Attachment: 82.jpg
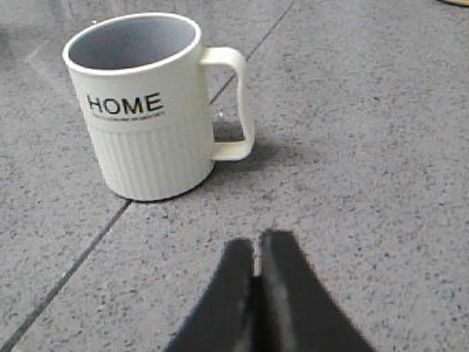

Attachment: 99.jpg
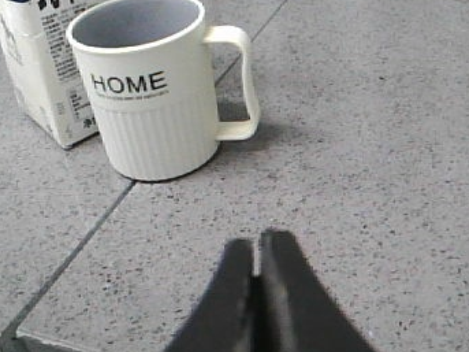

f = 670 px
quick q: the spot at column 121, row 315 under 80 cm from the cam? Yes.
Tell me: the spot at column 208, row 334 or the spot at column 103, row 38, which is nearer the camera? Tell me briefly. Looks like the spot at column 208, row 334.
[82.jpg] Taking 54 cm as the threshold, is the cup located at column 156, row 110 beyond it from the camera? No.
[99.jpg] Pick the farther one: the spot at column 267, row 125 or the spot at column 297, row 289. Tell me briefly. The farther one is the spot at column 267, row 125.
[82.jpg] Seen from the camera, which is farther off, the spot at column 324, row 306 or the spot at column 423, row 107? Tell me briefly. The spot at column 423, row 107 is deeper.
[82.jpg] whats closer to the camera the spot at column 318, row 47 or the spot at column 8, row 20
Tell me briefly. The spot at column 318, row 47 is closer to the camera.
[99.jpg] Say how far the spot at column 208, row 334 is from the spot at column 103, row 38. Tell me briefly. Looks like 33.8 cm.
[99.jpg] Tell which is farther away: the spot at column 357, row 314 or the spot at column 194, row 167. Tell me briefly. Probably the spot at column 194, row 167.
